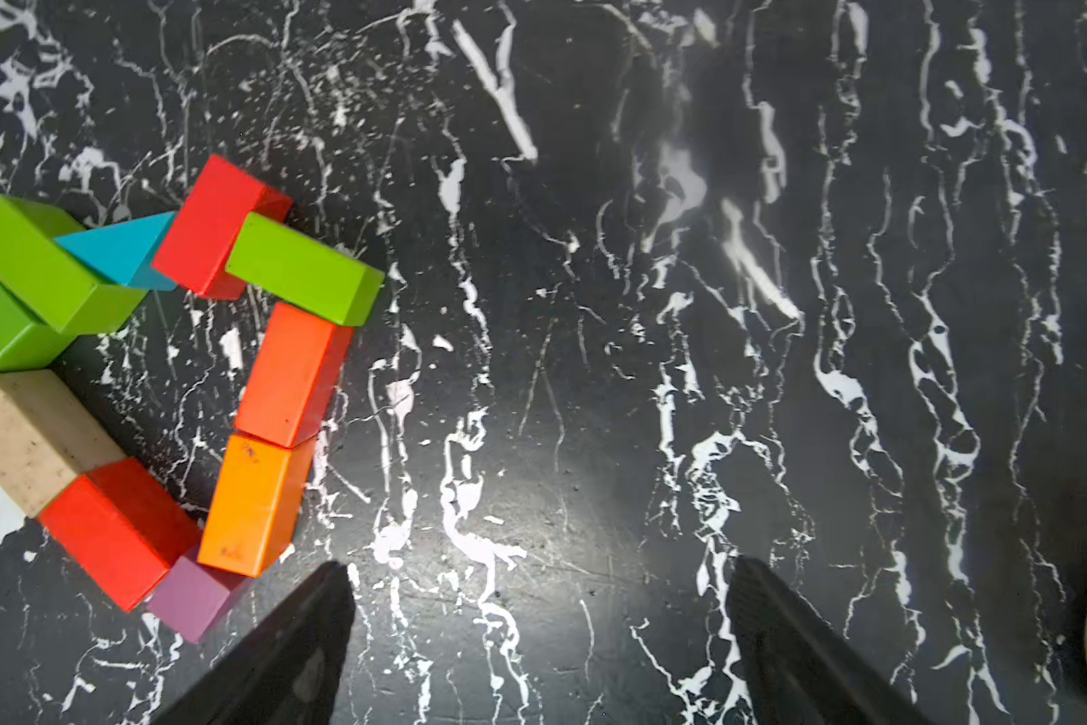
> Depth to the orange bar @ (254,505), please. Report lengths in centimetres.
21.6 centimetres.
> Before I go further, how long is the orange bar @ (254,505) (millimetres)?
60 millimetres.
